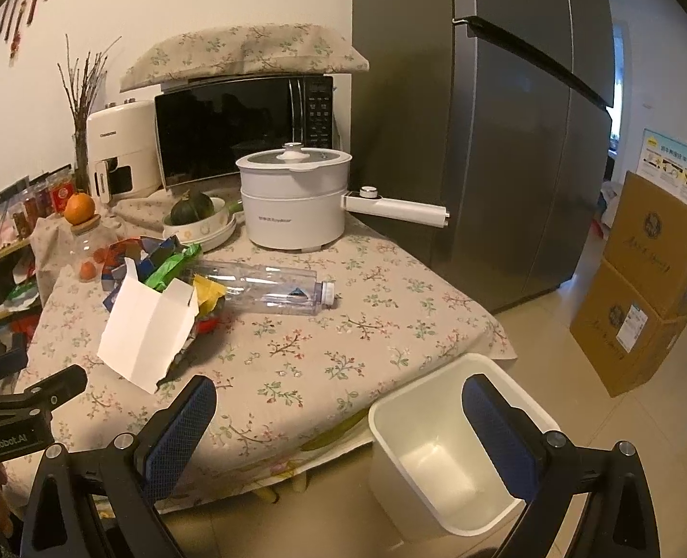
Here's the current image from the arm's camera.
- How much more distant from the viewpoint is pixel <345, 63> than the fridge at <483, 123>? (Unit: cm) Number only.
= 8.6
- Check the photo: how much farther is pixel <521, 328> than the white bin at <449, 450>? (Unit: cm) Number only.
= 37.8
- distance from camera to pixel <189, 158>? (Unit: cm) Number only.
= 61.0
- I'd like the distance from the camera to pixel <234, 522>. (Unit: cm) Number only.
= 38.4
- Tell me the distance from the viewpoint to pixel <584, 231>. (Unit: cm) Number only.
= 90.1
